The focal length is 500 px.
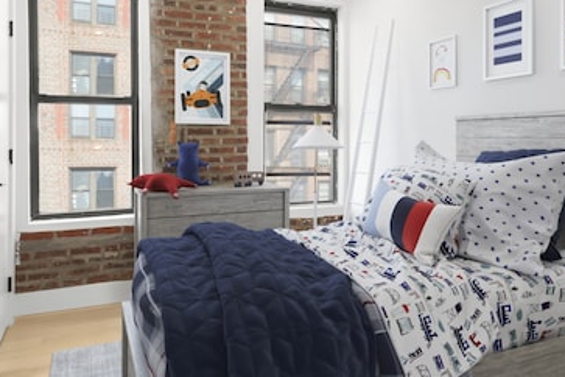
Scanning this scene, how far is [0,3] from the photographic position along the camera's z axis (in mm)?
2873

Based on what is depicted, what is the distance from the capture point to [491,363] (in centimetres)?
169

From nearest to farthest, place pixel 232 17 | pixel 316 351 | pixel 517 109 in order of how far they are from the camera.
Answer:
pixel 316 351 → pixel 517 109 → pixel 232 17

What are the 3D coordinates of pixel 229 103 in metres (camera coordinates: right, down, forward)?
(-0.42, -0.69, 3.94)

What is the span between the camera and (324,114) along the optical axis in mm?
4433

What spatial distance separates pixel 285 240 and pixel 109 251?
2.11m

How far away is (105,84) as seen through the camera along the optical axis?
376 centimetres

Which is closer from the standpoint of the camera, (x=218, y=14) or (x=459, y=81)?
(x=459, y=81)

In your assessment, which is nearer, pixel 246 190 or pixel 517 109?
pixel 517 109

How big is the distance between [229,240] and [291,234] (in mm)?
642

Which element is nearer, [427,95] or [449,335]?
[449,335]

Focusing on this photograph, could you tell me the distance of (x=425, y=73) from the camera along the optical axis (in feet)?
10.9

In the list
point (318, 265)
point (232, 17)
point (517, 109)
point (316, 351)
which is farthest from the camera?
point (232, 17)

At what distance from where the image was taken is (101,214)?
3812 millimetres

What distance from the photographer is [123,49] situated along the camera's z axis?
3.79 m

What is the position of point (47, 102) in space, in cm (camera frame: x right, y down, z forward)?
(-170, -63, 361)

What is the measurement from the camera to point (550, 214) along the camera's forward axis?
1980 millimetres

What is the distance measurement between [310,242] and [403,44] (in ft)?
6.54

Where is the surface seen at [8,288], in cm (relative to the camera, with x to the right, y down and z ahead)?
(-176, 64, 332)

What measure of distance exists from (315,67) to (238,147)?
1.07 metres

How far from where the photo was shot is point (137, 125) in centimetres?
382

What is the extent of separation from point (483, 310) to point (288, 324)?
0.72m

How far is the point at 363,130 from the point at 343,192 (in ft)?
2.15
